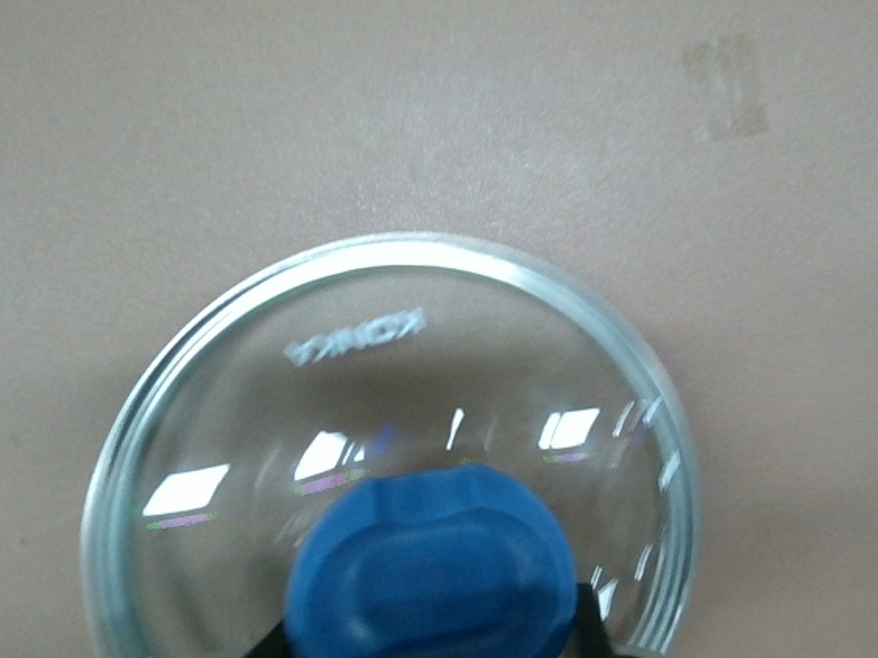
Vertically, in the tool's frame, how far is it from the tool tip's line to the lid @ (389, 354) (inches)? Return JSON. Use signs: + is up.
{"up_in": 2.7}
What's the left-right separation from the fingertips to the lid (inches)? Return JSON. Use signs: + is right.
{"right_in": -0.8}
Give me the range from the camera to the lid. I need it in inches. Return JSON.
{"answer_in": 7.0}
